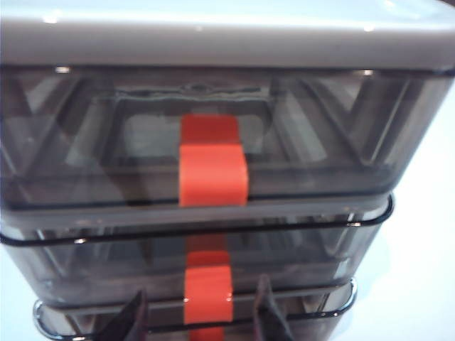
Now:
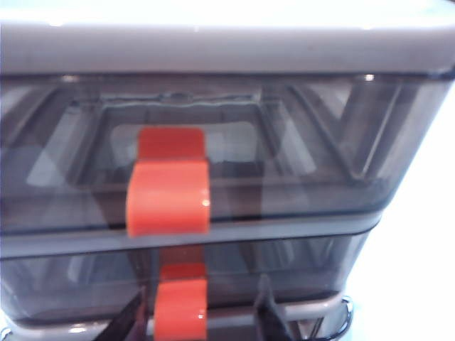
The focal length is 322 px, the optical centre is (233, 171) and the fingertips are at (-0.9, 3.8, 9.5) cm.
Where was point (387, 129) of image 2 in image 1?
[396, 119]
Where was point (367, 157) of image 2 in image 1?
[376, 145]
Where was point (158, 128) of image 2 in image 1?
[195, 113]
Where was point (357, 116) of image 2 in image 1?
[368, 108]
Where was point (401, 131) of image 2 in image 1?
[408, 121]
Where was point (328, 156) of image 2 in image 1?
[338, 145]
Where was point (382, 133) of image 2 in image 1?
[390, 123]
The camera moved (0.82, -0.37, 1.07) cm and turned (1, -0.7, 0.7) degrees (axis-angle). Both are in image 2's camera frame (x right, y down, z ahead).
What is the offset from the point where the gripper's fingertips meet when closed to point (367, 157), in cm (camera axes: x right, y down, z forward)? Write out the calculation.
Same point in image 1: (376, 145)
Lens distortion: small
Without the rotation = (376, 145) rotated by (-1, 0.7, -0.7) degrees = (380, 149)
Parallax in x = 380 - 367 = 13 px
Pixels from centre = 380 - 233 = 147 px
Depth = (focal length * move right - pixels from centre * move ahead) / parallax = (322 * 0.82 - 147 * 1.07) / 13 = (264.04 - 157.29) / 13 = 106.75 / 13 = 8.2 cm
Right of the camera = (x - centre x) * depth / focal length = (367 - 233) * 8.2 / 322 = 3.4 cm
Down from the camera = (y - centre y) * depth / focal length = (157 - 171) * 8.2 / 322 = -0.4 cm
Offset = (right, down, depth) - fingertips = (3.4, -0.4, 8.2) - (-0.9, 3.8, 9.5) = (4.3, -4.2, -1.3) cm
Between the fingers? no
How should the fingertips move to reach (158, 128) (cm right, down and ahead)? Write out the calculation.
Same point in image 1: (195, 113)
Lens distortion: small
Without the rotation = (195, 113) rotated by (-1, 0.7, -0.7) degrees = (198, 119)
Parallax in x = 198 - 158 = 40 px
Pixels from centre = 198 - 233 = -35 px
Depth = (focal length * move right - pixels from centre * move ahead) / parallax = (322 * 0.82 - (-35) * 1.07) / 40 = (264.04 - (-37.45)) / 40 = 301.49 / 40 = 7.5 cm
Right of the camera = (x - centre x) * depth / focal length = (158 - 233) * 7.5 / 322 = -1.7 cm
Down from the camera = (y - centre y) * depth / focal length = (128 - 171) * 7.5 / 322 = -1.0 cm
Offset = (right, down, depth) - fingertips = (-1.7, -1.0, 7.5) - (-0.9, 3.8, 9.5) = (-0.8, -4.8, -2.0) cm
Between the fingers? no
